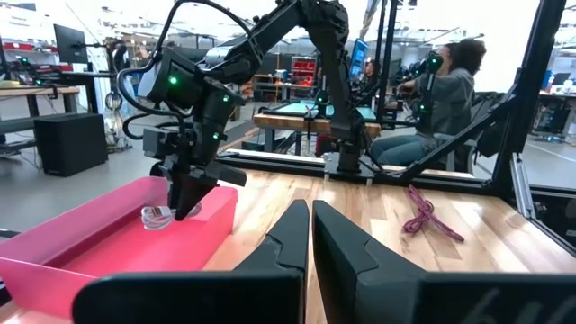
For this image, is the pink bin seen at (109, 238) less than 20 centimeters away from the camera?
No.
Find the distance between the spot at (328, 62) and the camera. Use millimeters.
557
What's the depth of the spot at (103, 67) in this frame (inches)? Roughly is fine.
145
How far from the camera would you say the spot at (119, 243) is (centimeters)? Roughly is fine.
42
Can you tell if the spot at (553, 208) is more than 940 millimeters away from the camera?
No.
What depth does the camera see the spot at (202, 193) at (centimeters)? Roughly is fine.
41
